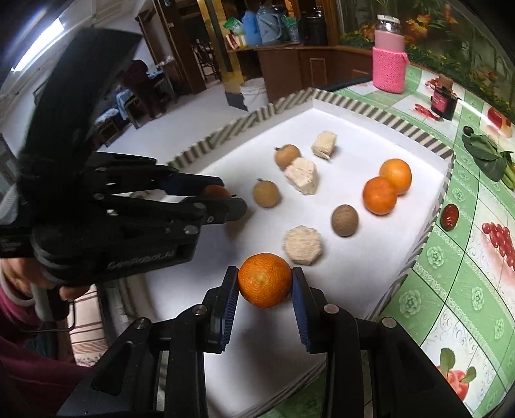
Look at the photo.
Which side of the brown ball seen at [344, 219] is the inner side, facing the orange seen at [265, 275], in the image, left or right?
left
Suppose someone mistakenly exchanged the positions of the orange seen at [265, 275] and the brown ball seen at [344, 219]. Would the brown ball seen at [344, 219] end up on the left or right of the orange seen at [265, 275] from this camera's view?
left
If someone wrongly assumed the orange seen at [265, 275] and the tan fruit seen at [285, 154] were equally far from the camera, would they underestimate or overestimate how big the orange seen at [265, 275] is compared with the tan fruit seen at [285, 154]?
overestimate
